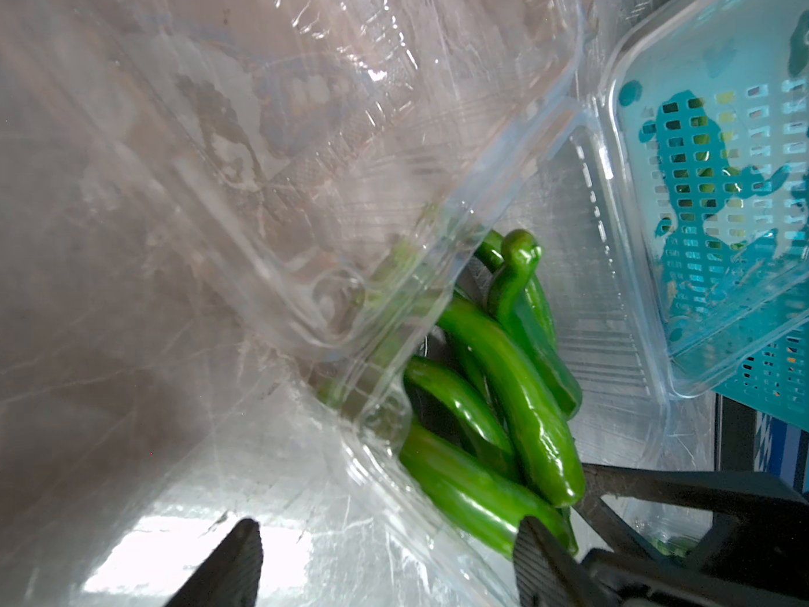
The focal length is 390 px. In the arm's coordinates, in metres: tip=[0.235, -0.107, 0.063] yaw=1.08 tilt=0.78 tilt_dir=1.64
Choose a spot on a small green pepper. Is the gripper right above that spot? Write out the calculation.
Small green pepper: pixel (482, 501)
Spot straight below the gripper: (298, 465)
Offset right in the image ≈ 0.040 m
Offset up in the image ≈ -0.007 m
Image right, in the arm's axes = (cos(yaw), sin(yaw)) = (cos(1.08), sin(1.08)) = (0.471, 0.882)
Image up, in the arm's axes = (-sin(yaw), cos(yaw)) = (-0.882, 0.471)
Move = offset right × image right + offset up × image up = 0.040 × (0.471, 0.882) + (-0.007) × (-0.882, 0.471) = (0.025, 0.032) m
New position = tip + move = (0.235, -0.107) + (0.025, 0.032) = (0.260, -0.075) m
Length of the move = √(0.025² + 0.032²) = 0.041 m
Lined up (within 0.02 m)? 0.041 ≥ 0.02, so no
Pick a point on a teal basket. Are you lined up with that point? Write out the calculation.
Teal basket: pixel (760, 183)
Spot straight below the gripper: (298, 465)
Offset right in the image ≈ 0.251 m
Offset up in the image ≈ 0.112 m
Image right, in the arm's axes = (cos(yaw), sin(yaw)) = (cos(1.08), sin(1.08)) = (0.471, 0.882)
Image up, in the arm's axes = (-sin(yaw), cos(yaw)) = (-0.882, 0.471)
Move = offset right × image right + offset up × image up = 0.251 × (0.471, 0.882) + 0.112 × (-0.882, 0.471) = (0.019, 0.274) m
New position = tip + move = (0.235, -0.107) + (0.019, 0.274) = (0.254, 0.167) m
Length of the move = √(0.019² + 0.274²) = 0.275 m
Lined up (within 0.02 m)? 0.275 ≥ 0.02, so no
